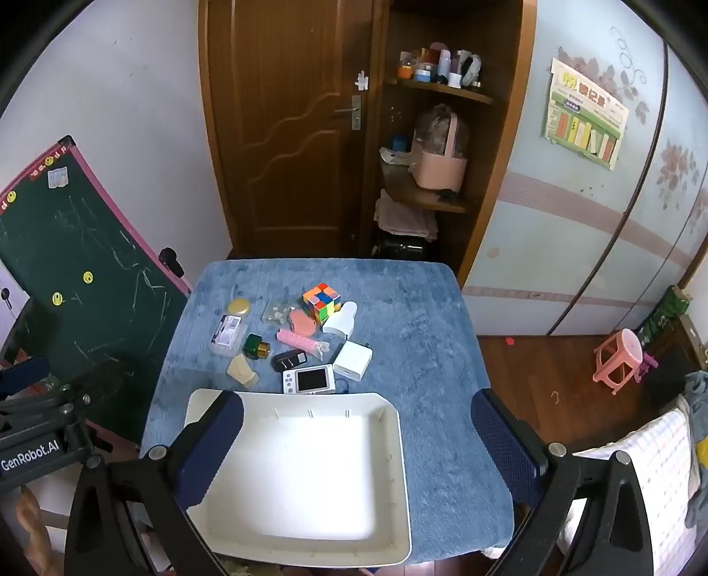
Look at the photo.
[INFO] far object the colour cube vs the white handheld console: the colour cube
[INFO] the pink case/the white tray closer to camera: the white tray
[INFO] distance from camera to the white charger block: 470 mm
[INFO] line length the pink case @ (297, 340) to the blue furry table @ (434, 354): 263 mm
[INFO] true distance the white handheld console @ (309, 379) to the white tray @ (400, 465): 212 mm
